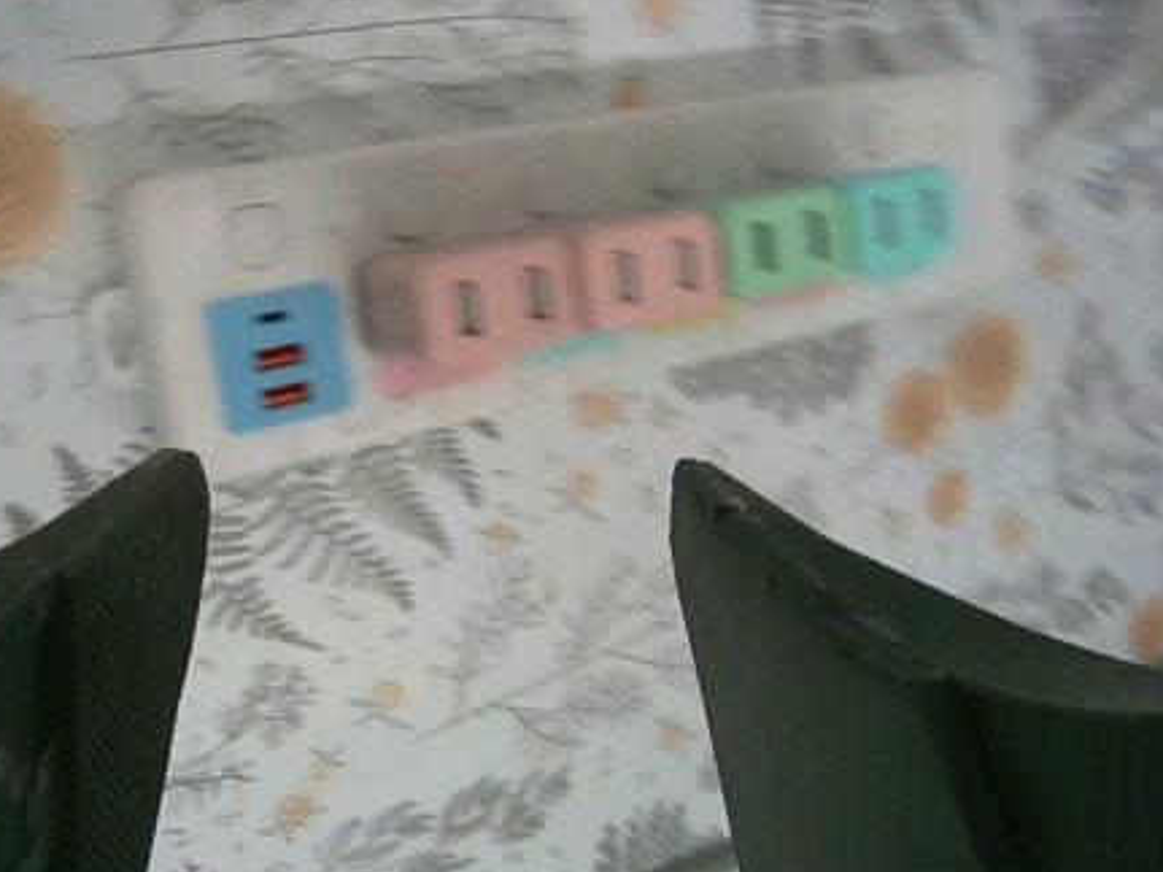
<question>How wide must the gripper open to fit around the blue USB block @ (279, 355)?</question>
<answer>Close to 3.4 centimetres.</answer>
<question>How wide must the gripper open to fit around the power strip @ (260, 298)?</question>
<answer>Close to 7.6 centimetres.</answer>
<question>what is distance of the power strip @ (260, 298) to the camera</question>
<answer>It's roughly 26.7 centimetres from the lens.</answer>
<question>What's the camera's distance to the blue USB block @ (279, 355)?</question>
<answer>Close to 27.0 centimetres.</answer>
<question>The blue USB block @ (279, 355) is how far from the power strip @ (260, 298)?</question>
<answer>The distance is about 1.5 centimetres.</answer>
